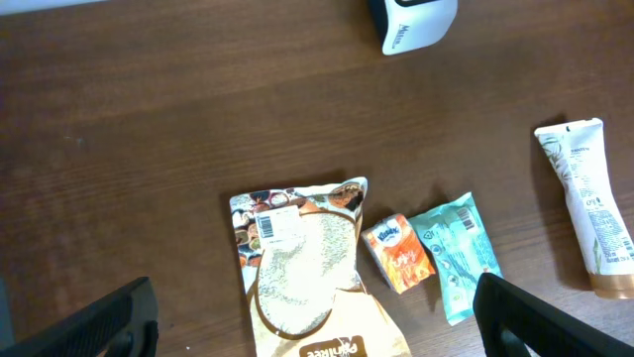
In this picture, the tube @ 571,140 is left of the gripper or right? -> Right.
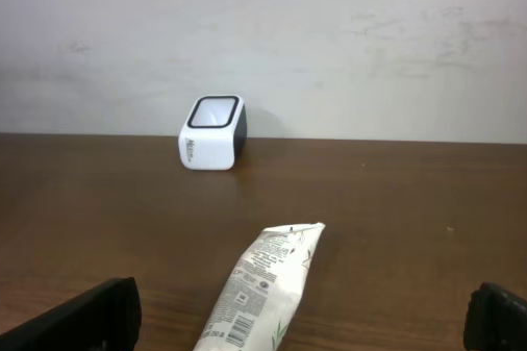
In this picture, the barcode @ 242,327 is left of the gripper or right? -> Left.
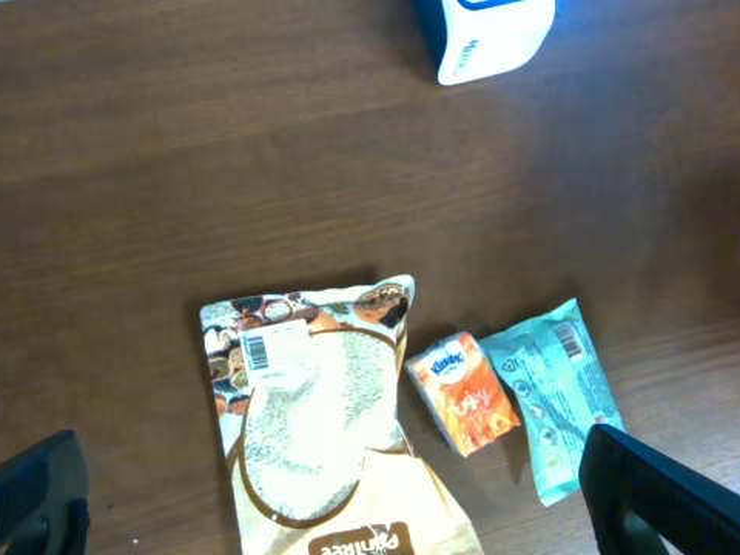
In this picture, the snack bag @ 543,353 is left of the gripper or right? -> Right.
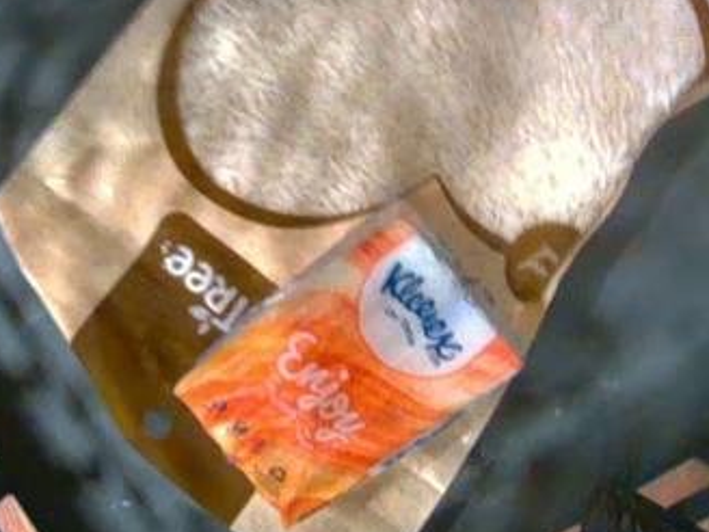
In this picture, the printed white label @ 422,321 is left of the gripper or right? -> Right.
